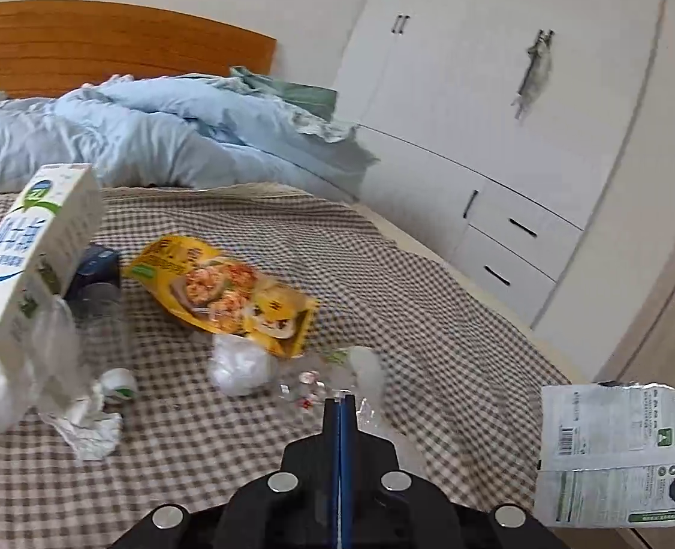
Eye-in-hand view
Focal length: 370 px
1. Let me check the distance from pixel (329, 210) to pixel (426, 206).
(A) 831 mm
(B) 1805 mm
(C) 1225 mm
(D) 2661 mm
A
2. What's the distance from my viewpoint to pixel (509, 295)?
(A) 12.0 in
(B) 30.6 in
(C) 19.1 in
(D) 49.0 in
D
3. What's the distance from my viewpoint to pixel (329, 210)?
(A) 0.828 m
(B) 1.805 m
A
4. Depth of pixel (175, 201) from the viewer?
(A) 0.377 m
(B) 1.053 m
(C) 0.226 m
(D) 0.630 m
D
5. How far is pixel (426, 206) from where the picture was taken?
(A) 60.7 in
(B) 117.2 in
A
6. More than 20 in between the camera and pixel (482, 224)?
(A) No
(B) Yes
B
